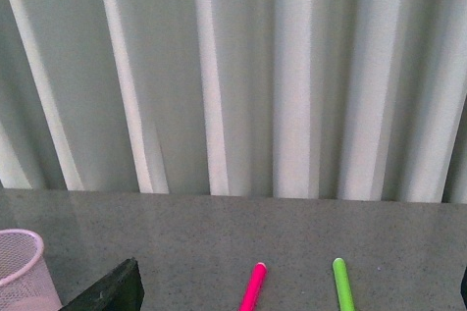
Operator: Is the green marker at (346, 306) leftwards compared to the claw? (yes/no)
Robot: no
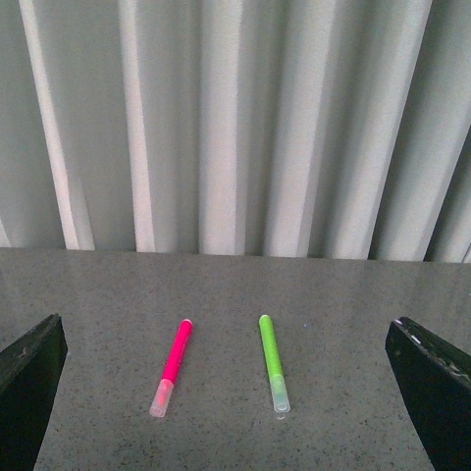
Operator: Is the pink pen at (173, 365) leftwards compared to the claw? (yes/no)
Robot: yes
